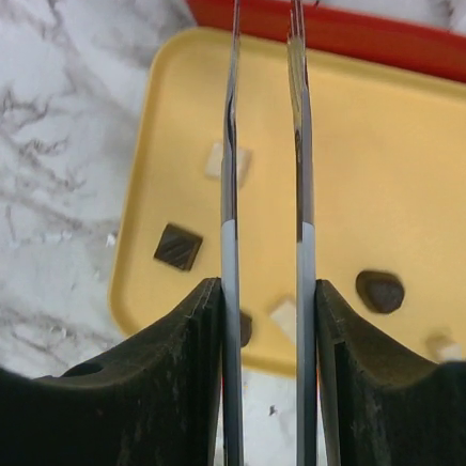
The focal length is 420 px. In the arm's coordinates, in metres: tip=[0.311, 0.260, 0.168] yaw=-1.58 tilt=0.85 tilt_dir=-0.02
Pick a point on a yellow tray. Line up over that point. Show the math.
Yellow tray: at (423, 197)
Spot straight below the gripper: (278, 258)
Error right in the image ~ 0.103 m
Error up in the image ~ 0.041 m
Image right, in the arm's axes = (cos(yaw), sin(yaw)) = (cos(-1.58), sin(-1.58)) = (-0.009, -1.000)
Image up, in the arm's axes = (-sin(yaw), cos(yaw)) = (1.000, -0.009)
Move = error right * image right + error up * image up = 0.103 * (-0.009, -1.000) + 0.041 * (1.000, -0.009) = (0.040, -0.103) m
New position = tip + move = (0.311, 0.260) + (0.040, -0.103) = (0.351, 0.157) m
Distance to move = sqrt(0.040**2 + (-0.103)**2) = 0.110 m
Lined up already (within 0.02 m)? 0.110 >= 0.02, so no
